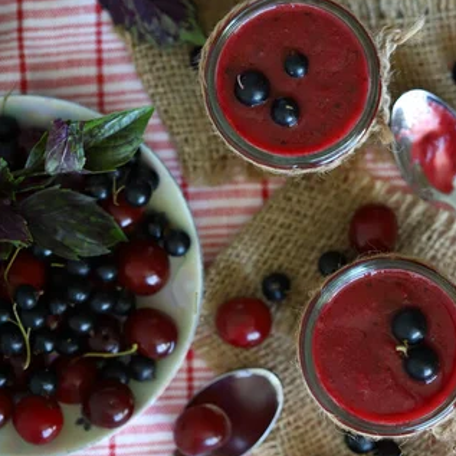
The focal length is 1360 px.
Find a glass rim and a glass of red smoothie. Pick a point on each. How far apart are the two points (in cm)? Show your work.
Glass rim: pixel (268, 154), depth ≈ 48.8 cm
Glass of red smoothie: pixel (291, 81), depth ≈ 48.3 cm
Offset across the image ≈ 2.7 cm
Depth offset = 48.8 - 48.3 = 0.5 cm
Straight-line distance = √(offset across the image² + depth offset²) = √(2.7² + 0.5²) = 2.7 cm
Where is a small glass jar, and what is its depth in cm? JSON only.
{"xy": [376, 354], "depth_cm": 48.3}
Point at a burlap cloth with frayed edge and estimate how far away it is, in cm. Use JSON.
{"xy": [304, 422], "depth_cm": 54.7}
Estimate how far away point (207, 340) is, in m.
0.549
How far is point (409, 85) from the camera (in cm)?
54.6
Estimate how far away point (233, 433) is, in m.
0.540
